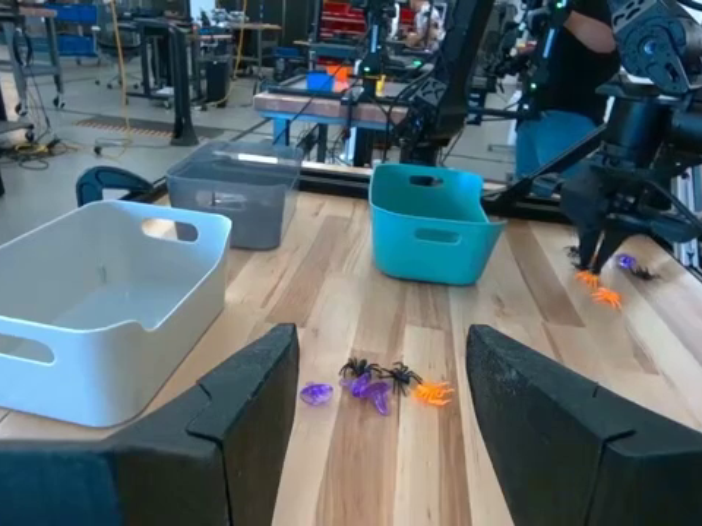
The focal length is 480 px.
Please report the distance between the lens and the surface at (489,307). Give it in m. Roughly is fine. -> Looks like 0.48 m.
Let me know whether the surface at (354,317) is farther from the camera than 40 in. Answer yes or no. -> no
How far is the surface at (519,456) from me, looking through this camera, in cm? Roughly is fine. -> Close to 8 cm.
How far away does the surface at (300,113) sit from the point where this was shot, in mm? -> Estimated at 1739 mm.
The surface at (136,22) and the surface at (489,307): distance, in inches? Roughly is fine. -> It comes to 194 in.
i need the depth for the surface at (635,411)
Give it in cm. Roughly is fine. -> About 7 cm from the camera.
